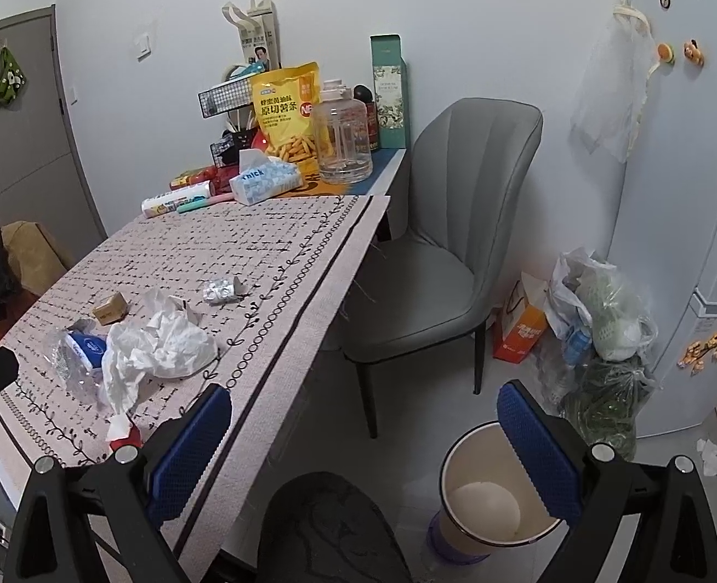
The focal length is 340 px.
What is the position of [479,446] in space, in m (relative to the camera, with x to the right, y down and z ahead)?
(0.233, 0.299, 0.572)

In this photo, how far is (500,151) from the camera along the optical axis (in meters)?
0.662

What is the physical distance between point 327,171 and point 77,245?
1837mm

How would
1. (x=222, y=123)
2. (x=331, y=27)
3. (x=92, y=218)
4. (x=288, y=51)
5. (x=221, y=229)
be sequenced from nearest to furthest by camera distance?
(x=221, y=229), (x=331, y=27), (x=288, y=51), (x=222, y=123), (x=92, y=218)

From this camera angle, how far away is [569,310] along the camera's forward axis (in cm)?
85.2

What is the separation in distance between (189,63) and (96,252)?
871 mm

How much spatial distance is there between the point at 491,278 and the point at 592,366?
16.78 inches

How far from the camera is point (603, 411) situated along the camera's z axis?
683 mm

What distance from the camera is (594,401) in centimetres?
72.1

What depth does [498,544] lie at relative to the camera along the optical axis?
0.371 meters

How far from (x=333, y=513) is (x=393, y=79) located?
1.000m

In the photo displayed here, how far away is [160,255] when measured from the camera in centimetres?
54.5

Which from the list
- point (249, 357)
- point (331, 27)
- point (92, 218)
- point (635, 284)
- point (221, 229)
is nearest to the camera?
point (249, 357)

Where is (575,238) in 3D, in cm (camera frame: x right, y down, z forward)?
(77.5, -18.6, 101.3)

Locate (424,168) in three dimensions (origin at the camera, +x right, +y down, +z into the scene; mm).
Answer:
(200, -372, 962)

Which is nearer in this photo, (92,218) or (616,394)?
(616,394)

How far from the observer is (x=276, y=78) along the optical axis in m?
0.708

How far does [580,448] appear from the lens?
0.068 metres

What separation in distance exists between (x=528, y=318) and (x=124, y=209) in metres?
2.038

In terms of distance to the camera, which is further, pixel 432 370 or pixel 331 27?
pixel 432 370

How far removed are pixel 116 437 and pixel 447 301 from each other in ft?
2.447

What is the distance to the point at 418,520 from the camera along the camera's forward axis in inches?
30.49

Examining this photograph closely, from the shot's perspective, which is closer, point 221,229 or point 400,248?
point 221,229
